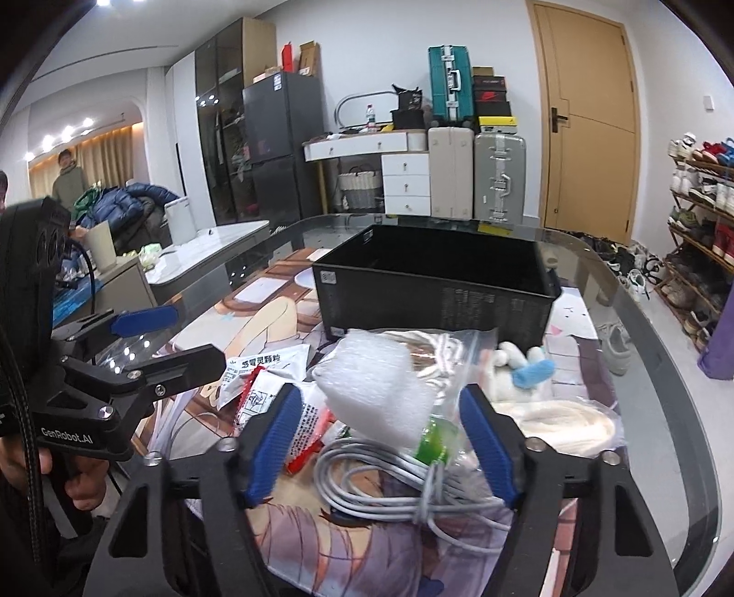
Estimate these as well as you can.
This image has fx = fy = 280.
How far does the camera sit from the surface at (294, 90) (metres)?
around 1.676 metres
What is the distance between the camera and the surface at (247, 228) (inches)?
around 43.4 inches
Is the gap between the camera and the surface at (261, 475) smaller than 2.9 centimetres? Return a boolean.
false
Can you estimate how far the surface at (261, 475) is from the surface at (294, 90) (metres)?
around 2.592 metres
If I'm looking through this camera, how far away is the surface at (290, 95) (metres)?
around 1.663 metres
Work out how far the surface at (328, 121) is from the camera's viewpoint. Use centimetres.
around 208.2 centimetres
